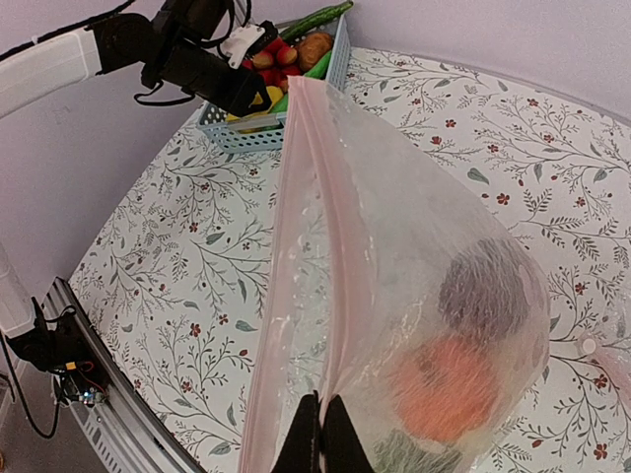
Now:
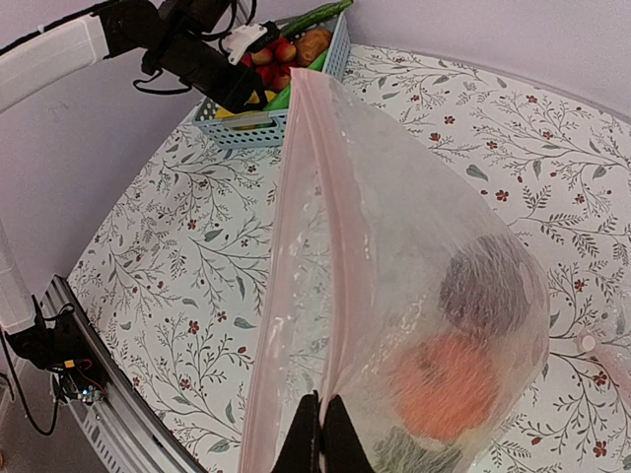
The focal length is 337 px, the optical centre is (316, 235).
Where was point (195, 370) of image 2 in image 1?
[197, 372]
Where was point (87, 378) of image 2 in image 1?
[88, 380]
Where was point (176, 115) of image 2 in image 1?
[179, 118]
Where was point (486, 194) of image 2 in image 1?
[487, 198]
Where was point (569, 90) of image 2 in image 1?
[570, 93]
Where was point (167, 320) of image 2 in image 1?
[168, 323]
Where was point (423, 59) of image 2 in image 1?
[424, 62]
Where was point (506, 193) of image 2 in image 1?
[507, 197]
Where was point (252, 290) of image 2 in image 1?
[254, 293]
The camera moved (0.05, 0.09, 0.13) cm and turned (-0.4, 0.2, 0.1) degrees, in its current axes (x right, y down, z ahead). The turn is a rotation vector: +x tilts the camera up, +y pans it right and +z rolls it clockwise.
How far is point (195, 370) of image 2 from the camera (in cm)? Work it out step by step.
Match in image 1: (197, 372)
Lens distortion: too large to triangulate
Estimated depth ~ 38.4 cm
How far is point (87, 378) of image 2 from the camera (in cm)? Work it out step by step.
Match in image 1: (88, 380)
Lens distortion: too large to triangulate
Estimated depth ~ 40.5 cm
